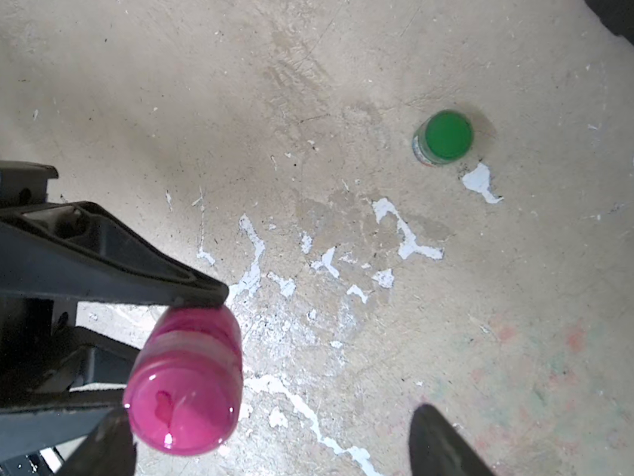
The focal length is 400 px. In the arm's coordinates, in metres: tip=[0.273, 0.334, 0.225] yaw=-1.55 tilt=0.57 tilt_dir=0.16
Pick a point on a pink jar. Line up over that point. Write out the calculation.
Pink jar: pixel (185, 382)
Going straight down, the gripper lands at: (294, 302)
Gap right in the image ≈ -0.025 m
Gap up in the image ≈ 0.006 m (measured in the arm's xy plane; from this camera angle, the point appears below the landing spot)
Image right, in the arm's axes = (cos(yaw), sin(yaw)) = (cos(-1.55), sin(-1.55)) = (0.021, -1.000)
Image up, in the arm's axes = (-sin(yaw), cos(yaw)) = (1.000, 0.021)
Move = gap right × image right + gap up × image up = -0.025 × (0.021, -1.000) + 0.006 × (1.000, 0.021) = (0.005, 0.025) m
Goal = tip + move = (0.273, 0.334) + (0.005, 0.025) = (0.278, 0.359) m
Length of the move = √(0.005² + 0.025²) = 0.025 m
Lined up already (within 0.02 m)? 0.025 ≥ 0.02, so no
